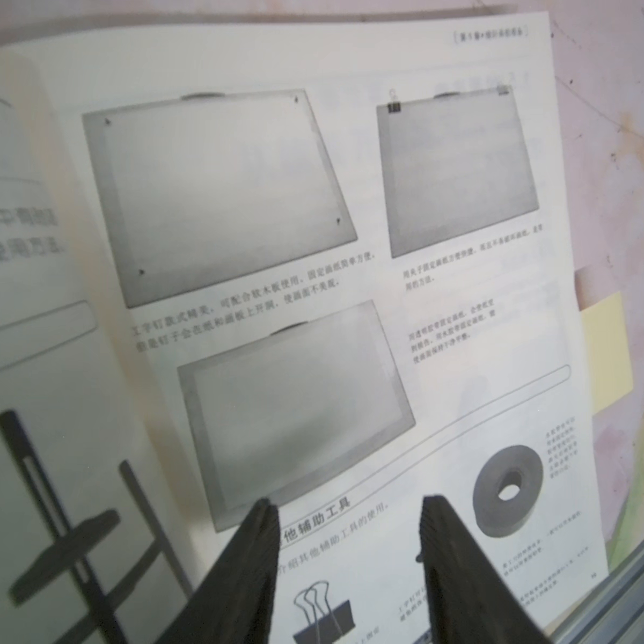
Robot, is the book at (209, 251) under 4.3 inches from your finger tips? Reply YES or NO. YES.
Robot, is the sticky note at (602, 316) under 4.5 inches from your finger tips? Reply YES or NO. NO.
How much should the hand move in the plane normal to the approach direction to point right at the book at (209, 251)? Left: 1.7 inches / up: 2.2 inches.
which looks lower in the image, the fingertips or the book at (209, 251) The fingertips.
